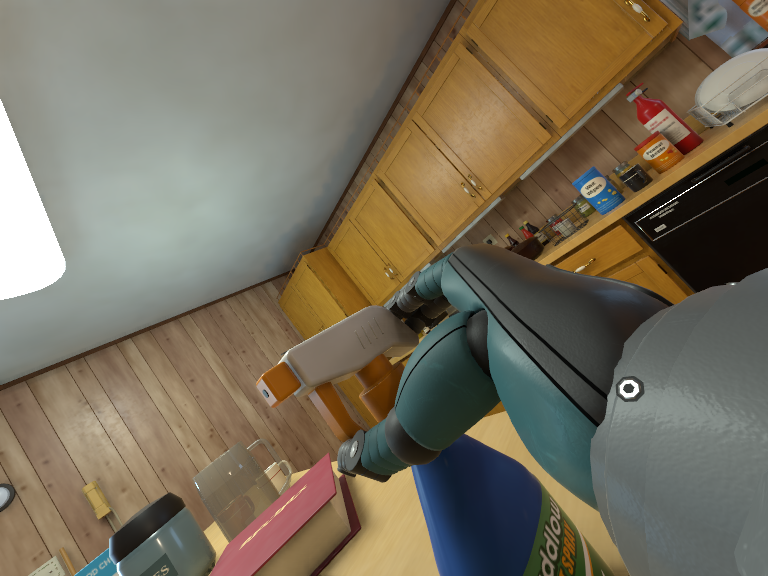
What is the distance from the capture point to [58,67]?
967mm

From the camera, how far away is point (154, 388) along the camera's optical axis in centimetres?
239.2

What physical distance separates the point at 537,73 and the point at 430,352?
1.903 metres

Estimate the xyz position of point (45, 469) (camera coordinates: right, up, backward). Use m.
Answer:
(-2.160, -1.158, -1.898)

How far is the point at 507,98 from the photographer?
5.170 feet

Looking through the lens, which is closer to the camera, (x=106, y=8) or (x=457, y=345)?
(x=457, y=345)

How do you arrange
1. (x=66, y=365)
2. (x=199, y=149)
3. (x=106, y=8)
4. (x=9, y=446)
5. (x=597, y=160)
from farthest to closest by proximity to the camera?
(x=66, y=365) → (x=9, y=446) → (x=597, y=160) → (x=199, y=149) → (x=106, y=8)

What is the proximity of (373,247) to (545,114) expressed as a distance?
1470mm

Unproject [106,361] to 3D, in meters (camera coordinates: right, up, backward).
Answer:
(-2.172, -0.575, -2.328)

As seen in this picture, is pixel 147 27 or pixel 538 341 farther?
pixel 147 27

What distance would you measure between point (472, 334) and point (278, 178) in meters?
2.319

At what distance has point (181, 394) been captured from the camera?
8.078 ft

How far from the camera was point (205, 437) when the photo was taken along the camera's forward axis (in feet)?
7.859

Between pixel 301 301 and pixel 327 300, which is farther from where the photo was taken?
pixel 301 301

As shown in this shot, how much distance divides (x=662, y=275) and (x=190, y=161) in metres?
2.280

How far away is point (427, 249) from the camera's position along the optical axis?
222.0 centimetres

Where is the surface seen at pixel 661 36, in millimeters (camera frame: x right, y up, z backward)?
(1124, 1018, -1204)

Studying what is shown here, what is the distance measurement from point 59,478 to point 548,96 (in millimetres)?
3649

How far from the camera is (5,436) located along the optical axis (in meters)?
1.886

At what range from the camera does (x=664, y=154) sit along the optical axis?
1.190 m

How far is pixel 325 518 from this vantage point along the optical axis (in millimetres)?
441

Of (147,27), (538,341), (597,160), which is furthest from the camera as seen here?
(597,160)

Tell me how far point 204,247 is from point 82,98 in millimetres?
1225
